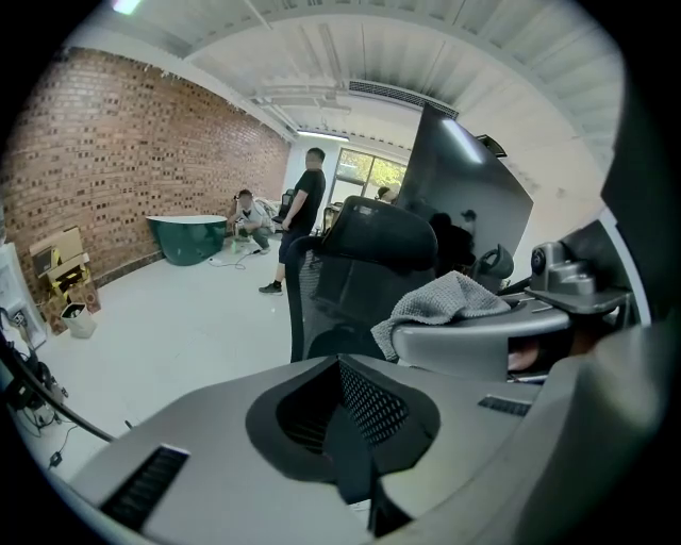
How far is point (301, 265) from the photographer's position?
40.9 centimetres

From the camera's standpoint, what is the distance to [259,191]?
3251 millimetres

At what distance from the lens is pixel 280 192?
4.072 m

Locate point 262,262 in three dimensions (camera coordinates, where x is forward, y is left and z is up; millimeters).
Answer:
(2329, 1213, 110)

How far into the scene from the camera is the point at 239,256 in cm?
230.1

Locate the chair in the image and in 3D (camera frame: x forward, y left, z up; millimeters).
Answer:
[374,249], at (409, -85, 52)

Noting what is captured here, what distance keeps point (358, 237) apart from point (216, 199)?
313.1cm

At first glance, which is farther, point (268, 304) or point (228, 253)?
point (228, 253)

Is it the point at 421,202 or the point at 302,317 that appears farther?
the point at 421,202

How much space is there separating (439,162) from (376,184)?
3.591 metres

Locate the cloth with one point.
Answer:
(452, 302)

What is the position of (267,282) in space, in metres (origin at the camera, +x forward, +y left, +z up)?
(1.895, 0.915, -0.163)

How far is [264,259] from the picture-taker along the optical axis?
2444mm

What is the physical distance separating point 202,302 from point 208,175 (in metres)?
2.094

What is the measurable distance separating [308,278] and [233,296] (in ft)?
5.014

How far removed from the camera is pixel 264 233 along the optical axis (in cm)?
241.5

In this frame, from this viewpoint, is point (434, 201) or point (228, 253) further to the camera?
point (228, 253)

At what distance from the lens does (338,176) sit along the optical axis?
375.0cm

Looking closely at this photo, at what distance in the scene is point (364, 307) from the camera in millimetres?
462
